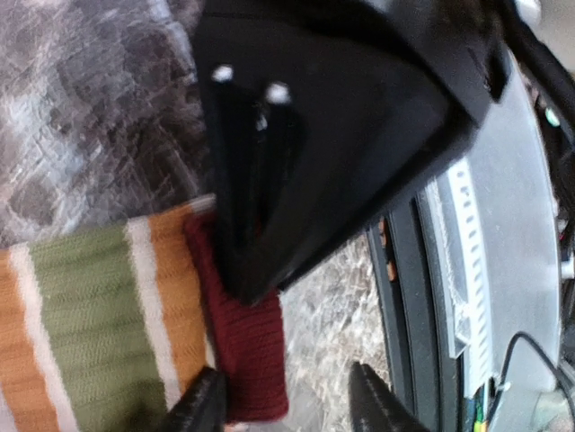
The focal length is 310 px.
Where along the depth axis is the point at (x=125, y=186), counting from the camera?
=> 91 millimeters.
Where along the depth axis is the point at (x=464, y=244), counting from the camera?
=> 185 millimeters.
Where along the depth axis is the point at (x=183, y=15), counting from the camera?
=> 106 millimeters.
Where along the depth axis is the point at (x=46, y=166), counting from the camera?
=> 77 millimeters.
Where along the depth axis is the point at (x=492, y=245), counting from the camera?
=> 212 millimeters.
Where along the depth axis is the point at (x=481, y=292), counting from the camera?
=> 194 millimeters.
